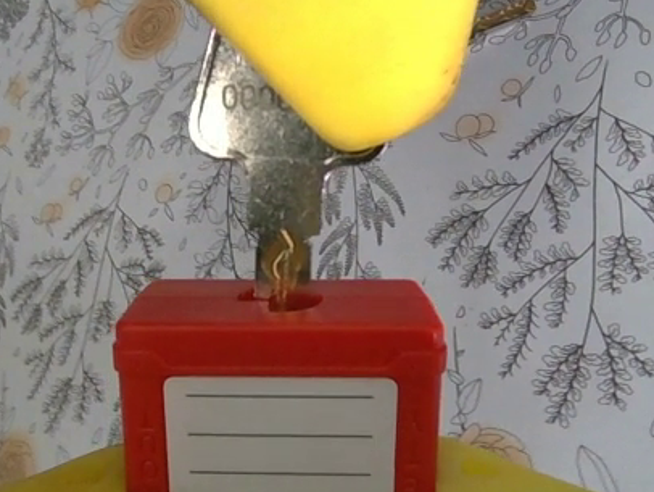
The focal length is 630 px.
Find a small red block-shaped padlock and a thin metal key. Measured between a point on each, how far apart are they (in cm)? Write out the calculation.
Small red block-shaped padlock: at (284, 428), depth ≈ 7.2 cm
Thin metal key: at (240, 121), depth ≈ 7.6 cm
Offset across the image ≈ 3.6 cm
Depth offset = 7.6 − 7.2 = 0.4 cm
Total distance = √(offset across the image² + depth offset²) = √(3.6² + 0.4²) = 3.6 cm
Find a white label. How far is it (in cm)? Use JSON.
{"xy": [279, 463], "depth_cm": 7.3}
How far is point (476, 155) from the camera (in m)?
0.224
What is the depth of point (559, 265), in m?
0.201
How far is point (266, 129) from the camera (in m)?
0.075
